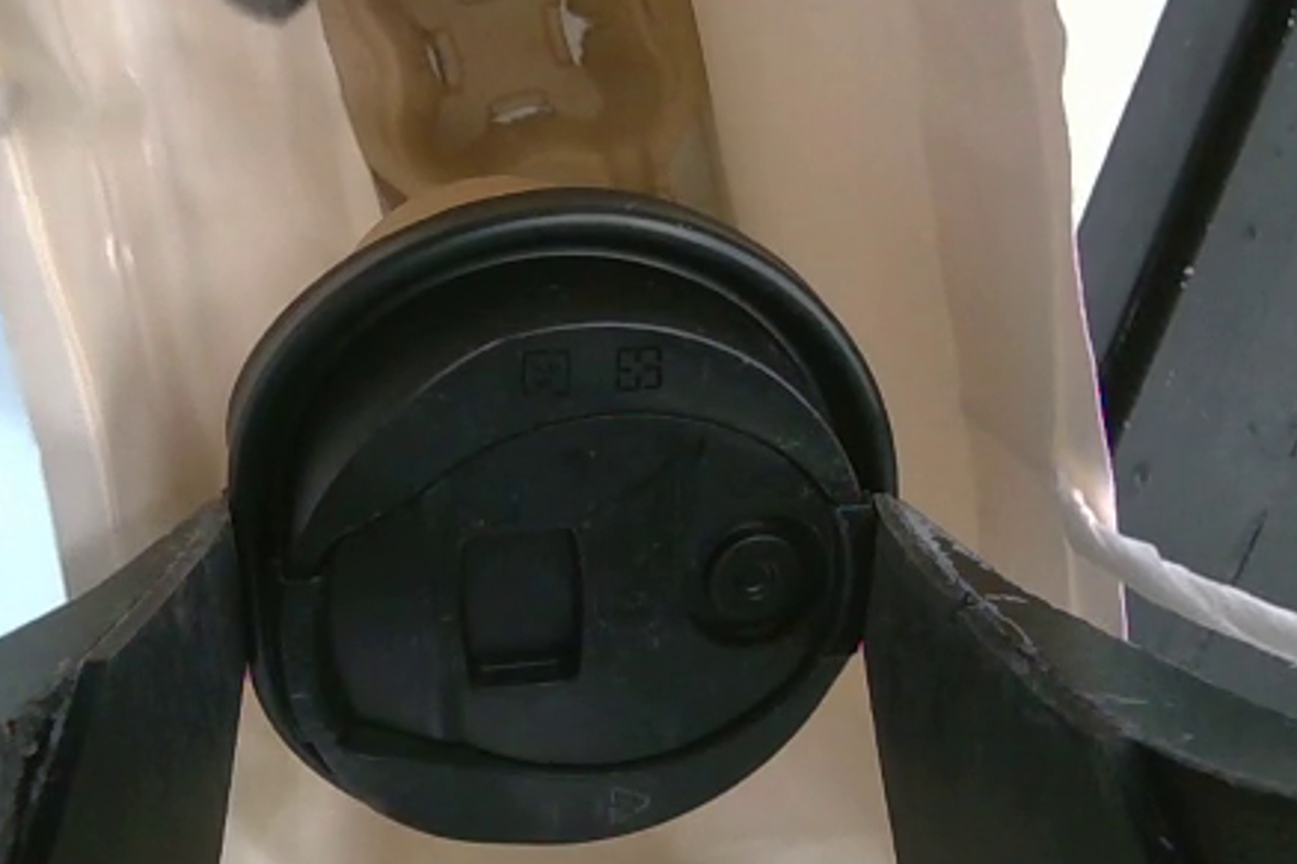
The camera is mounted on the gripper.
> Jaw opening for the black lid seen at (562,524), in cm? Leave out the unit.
7.4
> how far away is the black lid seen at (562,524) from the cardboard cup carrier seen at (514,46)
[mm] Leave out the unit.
255
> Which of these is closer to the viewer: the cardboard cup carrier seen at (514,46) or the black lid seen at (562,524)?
black lid
